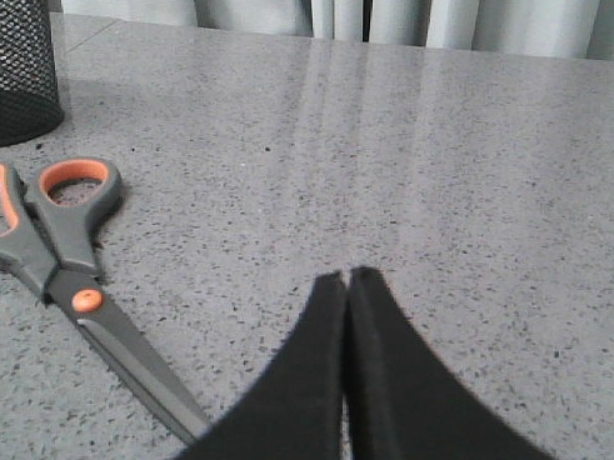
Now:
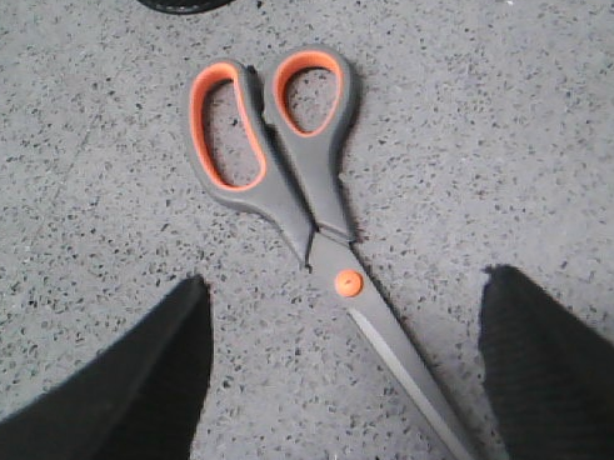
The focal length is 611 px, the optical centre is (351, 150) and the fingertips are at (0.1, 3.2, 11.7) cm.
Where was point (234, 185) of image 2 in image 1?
out of view
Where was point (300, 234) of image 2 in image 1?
[43, 267]
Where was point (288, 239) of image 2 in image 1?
[27, 274]
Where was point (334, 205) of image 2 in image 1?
[84, 247]
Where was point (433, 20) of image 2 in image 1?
[196, 160]
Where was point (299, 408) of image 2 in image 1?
[7, 411]
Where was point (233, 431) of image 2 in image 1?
out of view
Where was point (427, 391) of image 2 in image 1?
[155, 371]
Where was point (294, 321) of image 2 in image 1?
[18, 344]
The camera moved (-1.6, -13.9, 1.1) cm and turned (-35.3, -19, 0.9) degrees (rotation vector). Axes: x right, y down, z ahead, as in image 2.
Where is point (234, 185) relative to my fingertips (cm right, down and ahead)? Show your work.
In image 1: out of view, so can't triangulate
Estimated depth ≈ 25.7 cm
Right of the camera = (x - centre x) × depth / focal length = (234 - 351) × 25.7 / 611 = -4.9 cm
Down from the camera = (y - centre y) × depth / focal length = (185 - 150) × 25.7 / 611 = 1.5 cm
Offset = (right, down, depth) - fingertips = (-4.9, 1.5, 25.7) - (0.1, 3.2, 11.7) = (-5.0, -1.7, 14.0) cm
Between the fingers? no
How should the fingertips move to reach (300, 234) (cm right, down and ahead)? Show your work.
In image 1: (43, 267)
Lens distortion: small
Corrected for the turn = (43, 267) rotated by (35.3, 19, -0.9) degrees = (259, -120)
Disparity in y = -120 - 234 = -354 px
Pixels from centre = -120 - 150 = -270 px
Depth = (focal length × move down - pixels from centre × move ahead) / disparity = (611 × (-13.9) - (-270) × 1.1) / (-354) = (-8492.9 - (-297)) / (-354) = -8195.9 / (-354) = 23.2 cm
Right of the camera = (x - centre x) × depth / focal length = (300 - 351) × 23.2 / 611 = -1.9 cm
Down from the camera = (y - centre y) × depth / focal length = (234 - 150) × 23.2 / 611 = 3.2 cm
Offset = (right, down, depth) - fingertips = (-1.9, 3.2, 23.2) - (0.1, 3.2, 11.7) = (-2.0, 0.0, 11.5) cm
Between the fingers? no
